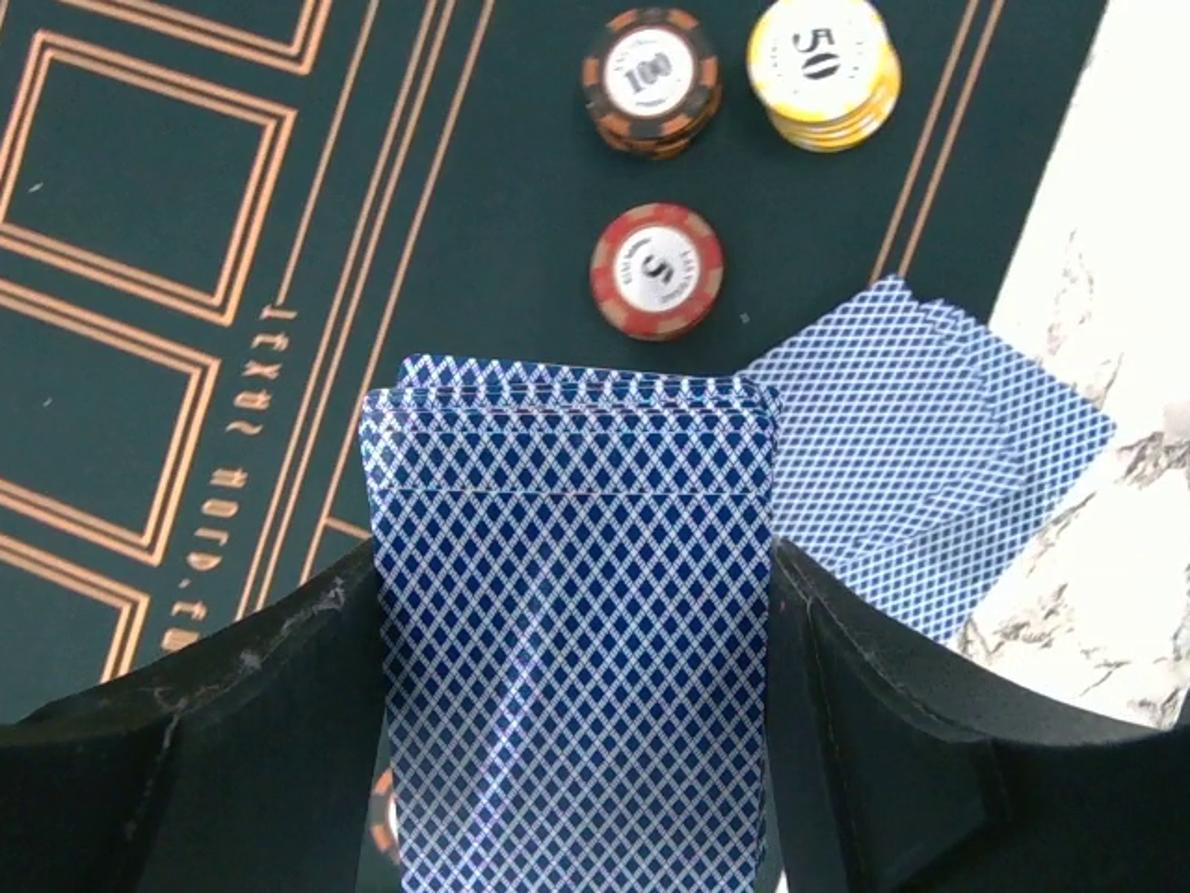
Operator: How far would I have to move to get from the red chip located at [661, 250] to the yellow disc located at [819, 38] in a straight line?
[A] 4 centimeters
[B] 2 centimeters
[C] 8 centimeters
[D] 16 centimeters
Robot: C
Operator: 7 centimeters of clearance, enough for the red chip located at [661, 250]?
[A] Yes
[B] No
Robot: A
